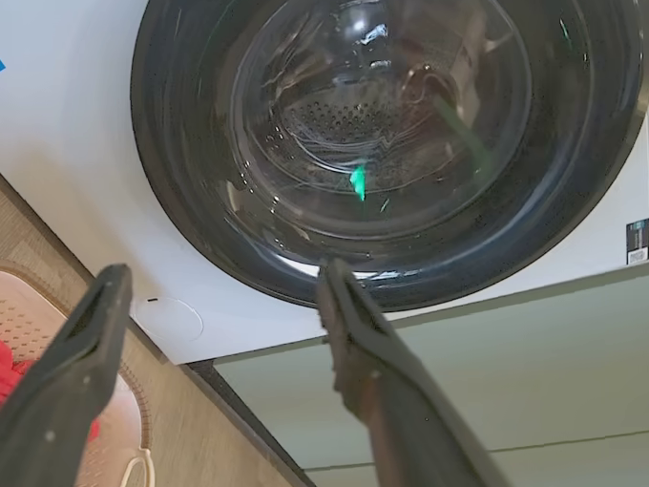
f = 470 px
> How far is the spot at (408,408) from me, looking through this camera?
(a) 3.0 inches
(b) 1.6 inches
a
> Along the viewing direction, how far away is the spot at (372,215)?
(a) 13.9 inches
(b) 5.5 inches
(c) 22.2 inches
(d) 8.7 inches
c
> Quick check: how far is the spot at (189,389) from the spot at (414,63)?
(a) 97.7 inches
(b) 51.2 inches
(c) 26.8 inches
c
